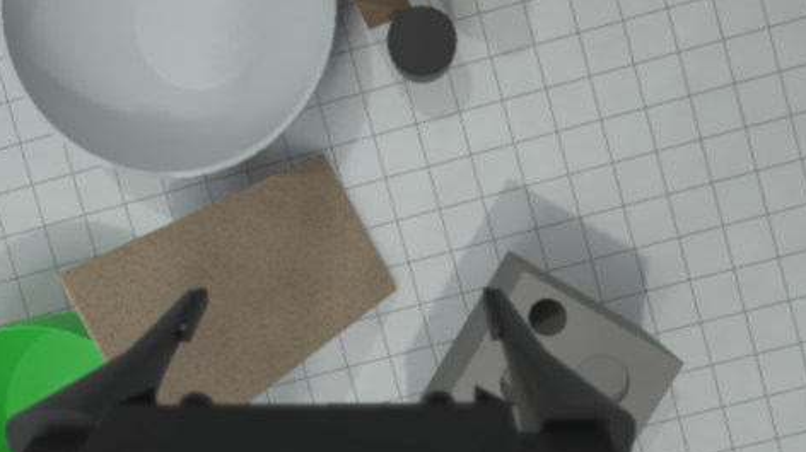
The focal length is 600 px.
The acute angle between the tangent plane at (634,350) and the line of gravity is 90°.
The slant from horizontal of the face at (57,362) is 0°.
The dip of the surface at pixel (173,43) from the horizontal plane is 0°.
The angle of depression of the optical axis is 82°.
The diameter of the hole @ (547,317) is 0.024 m.
